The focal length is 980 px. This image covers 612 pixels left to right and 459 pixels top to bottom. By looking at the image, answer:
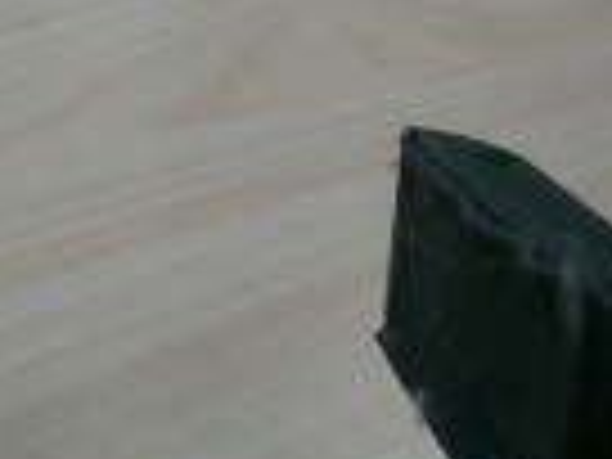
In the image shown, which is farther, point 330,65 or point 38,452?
point 330,65

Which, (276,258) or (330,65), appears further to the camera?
(330,65)

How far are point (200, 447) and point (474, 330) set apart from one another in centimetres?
7.1

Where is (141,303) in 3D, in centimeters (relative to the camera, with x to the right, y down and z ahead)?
(-2.9, 1.3, 17.0)

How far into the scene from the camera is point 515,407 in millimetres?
88

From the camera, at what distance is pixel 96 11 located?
23.9 cm

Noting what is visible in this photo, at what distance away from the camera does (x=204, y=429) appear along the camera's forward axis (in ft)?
0.507

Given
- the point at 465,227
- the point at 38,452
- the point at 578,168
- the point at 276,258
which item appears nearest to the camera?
the point at 465,227

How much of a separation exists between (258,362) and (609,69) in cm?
13.4

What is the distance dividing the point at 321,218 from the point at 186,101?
0.044m

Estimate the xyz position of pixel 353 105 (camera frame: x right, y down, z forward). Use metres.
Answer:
(0.010, -0.028, 0.226)

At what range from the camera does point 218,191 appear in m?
0.196

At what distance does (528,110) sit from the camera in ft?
0.775

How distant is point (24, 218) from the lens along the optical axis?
0.180m

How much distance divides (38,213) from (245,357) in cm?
4.9

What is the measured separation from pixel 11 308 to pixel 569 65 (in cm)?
15.4

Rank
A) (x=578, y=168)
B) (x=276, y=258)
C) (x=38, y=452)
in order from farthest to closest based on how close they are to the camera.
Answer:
(x=578, y=168) → (x=276, y=258) → (x=38, y=452)

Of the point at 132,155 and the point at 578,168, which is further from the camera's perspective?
the point at 578,168

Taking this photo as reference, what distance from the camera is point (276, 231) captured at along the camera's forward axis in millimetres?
190

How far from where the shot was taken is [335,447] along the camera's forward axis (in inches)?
6.20

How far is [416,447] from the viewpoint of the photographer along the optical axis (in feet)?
0.527

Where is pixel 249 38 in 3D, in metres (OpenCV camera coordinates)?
(-0.014, -0.047, 0.241)

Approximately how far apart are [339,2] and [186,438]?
144mm
